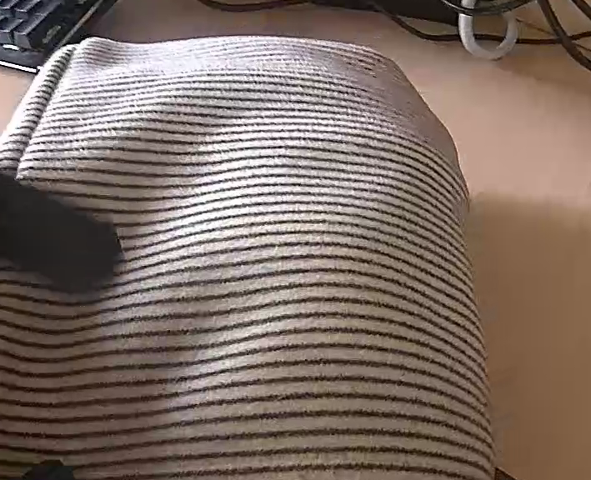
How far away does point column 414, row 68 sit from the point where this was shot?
36.1 cm

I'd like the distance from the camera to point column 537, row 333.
21.2 cm

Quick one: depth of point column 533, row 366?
20.1 cm

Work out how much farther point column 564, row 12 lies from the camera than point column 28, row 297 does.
26.0 cm

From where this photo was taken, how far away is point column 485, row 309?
22.0 cm

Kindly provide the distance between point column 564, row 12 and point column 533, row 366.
29.1 cm

